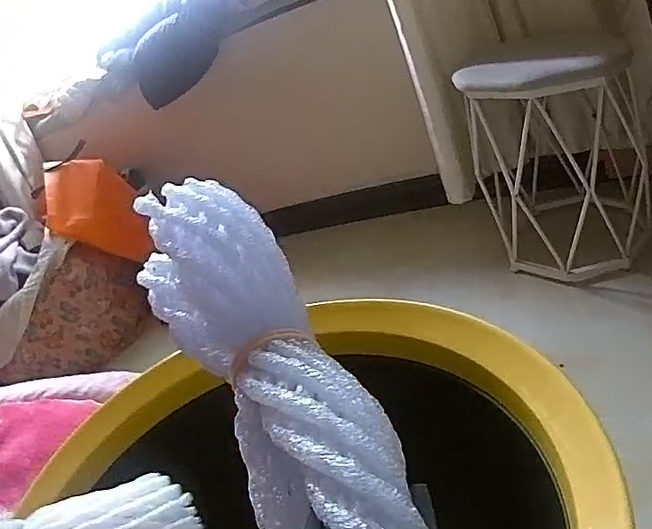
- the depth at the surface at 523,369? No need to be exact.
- 19 centimetres
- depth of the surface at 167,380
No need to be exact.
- 28 centimetres
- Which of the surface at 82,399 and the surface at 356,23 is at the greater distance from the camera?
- The surface at 356,23
